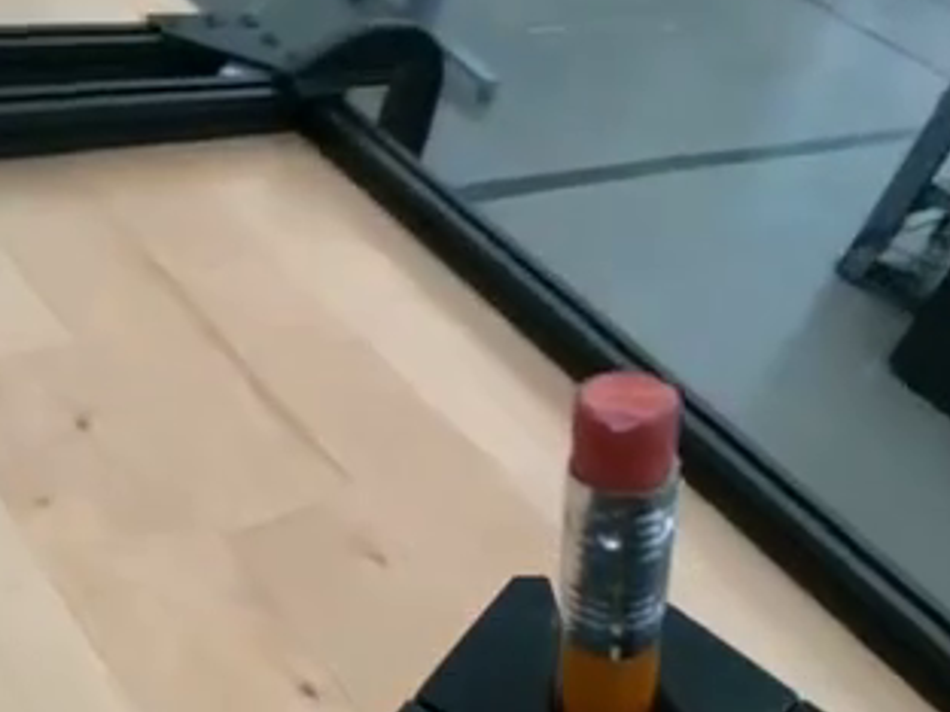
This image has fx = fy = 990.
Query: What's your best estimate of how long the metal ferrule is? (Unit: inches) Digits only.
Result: 0.5
